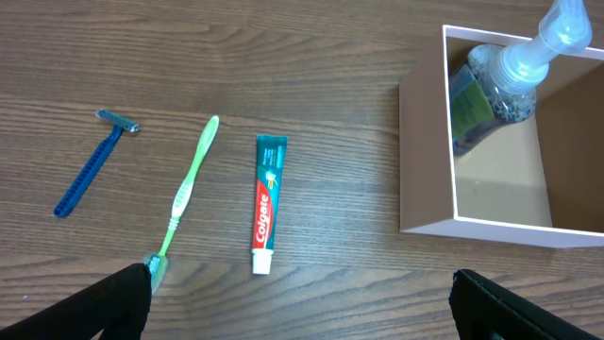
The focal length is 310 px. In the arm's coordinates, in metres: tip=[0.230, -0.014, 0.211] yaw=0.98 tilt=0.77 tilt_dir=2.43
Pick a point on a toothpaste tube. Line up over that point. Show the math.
Toothpaste tube: pixel (271, 143)
Spot straight below the gripper: (274, 271)
Offset right in the image ≈ -0.010 m
Offset up in the image ≈ 0.133 m
Image right, in the arm's axes = (cos(yaw), sin(yaw)) = (cos(0.98), sin(0.98)) = (0.557, 0.830)
Image up, in the arm's axes = (-sin(yaw), cos(yaw)) = (-0.830, 0.557)
Move = offset right × image right + offset up × image up = -0.010 × (0.557, 0.830) + 0.133 × (-0.830, 0.557) = (-0.116, 0.066) m
Target = tip + move = (0.230, -0.014) + (-0.116, 0.066) = (0.114, 0.052) m
Distance to move = √((-0.116)² + 0.066²) = 0.133 m
Lined up to begin with (within 0.02 m)? 0.133 ≥ 0.02, so no
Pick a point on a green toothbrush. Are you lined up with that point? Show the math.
Green toothbrush: pixel (156, 261)
Spot straight below the gripper: (274, 271)
Offset right in the image ≈ -0.113 m
Offset up in the image ≈ 0.007 m
Image right, in the arm's axes = (cos(yaw), sin(yaw)) = (cos(0.98), sin(0.98)) = (0.557, 0.830)
Image up, in the arm's axes = (-sin(yaw), cos(yaw)) = (-0.830, 0.557)
Move = offset right × image right + offset up × image up = -0.113 × (0.557, 0.830) + 0.007 × (-0.830, 0.557) = (-0.069, -0.090) m
Target = tip + move = (0.230, -0.014) + (-0.069, -0.090) = (0.161, -0.104) m
Distance to move = √((-0.069)² + (-0.090)²) = 0.113 m
Lined up (within 0.02 m)? 0.113 ≥ 0.02, so no
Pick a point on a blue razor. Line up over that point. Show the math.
Blue razor: pixel (123, 124)
Spot straight below the gripper: (274, 271)
Offset right in the image ≈ -0.165 m
Offset up in the image ≈ 0.144 m
Image right, in the arm's axes = (cos(yaw), sin(yaw)) = (cos(0.98), sin(0.98)) = (0.557, 0.830)
Image up, in the arm's axes = (-sin(yaw), cos(yaw)) = (-0.830, 0.557)
Move = offset right × image right + offset up × image up = -0.165 × (0.557, 0.830) + 0.144 × (-0.830, 0.557) = (-0.211, -0.057) m
Target = tip + move = (0.230, -0.014) + (-0.211, -0.057) = (0.019, -0.071) m
Distance to move = √((-0.211)² + (-0.057)²) = 0.219 m
Lined up to begin with (within 0.02 m)? 0.219 ≥ 0.02, so no
